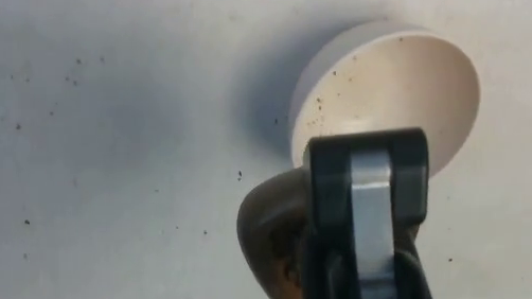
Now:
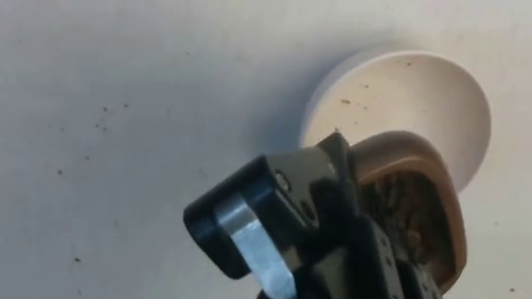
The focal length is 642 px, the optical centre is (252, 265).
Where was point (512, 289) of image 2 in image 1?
[450, 259]
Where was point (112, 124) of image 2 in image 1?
[84, 78]
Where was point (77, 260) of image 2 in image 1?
[26, 222]
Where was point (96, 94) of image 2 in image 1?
[69, 44]
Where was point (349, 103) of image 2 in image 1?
[336, 74]
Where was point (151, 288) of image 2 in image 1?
[105, 254]
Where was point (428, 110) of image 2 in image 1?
[411, 88]
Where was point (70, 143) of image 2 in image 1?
[33, 96]
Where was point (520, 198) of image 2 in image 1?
[475, 177]
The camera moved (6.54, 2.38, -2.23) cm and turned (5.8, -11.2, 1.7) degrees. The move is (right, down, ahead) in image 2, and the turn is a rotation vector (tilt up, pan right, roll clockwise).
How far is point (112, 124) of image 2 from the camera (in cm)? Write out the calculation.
In image 1: (84, 78)
Lens distortion: small
Without the rotation = (84, 78) rotated by (-5.8, 11.2, -1.7) degrees = (211, 154)
Shift in x = 211 − 112 = 99 px
Pixels from centre = 211 − 252 = -41 px
Depth = (focal length × move right − pixels from centre × move ahead) / shift = (642 × 6.54 − (-41) × (-2.23)) / 99 = (4198.68 − 91.43) / 99 = 4107.25 / 99 = 41.5 cm
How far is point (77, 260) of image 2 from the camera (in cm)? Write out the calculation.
In image 1: (26, 222)
Lens distortion: small
Without the rotation = (26, 222) rotated by (-5.8, 11.2, -1.7) degrees = (160, 292)
Shift in x = 160 − 77 = 83 px
Pixels from centre = 160 − 252 = -92 px
Depth = (focal length × move right − pixels from centre × move ahead) / shift = (642 × 6.54 − (-92) × (-2.23)) / 83 = (4198.68 − 205.16) / 83 = 3993.52 / 83 = 48.1 cm
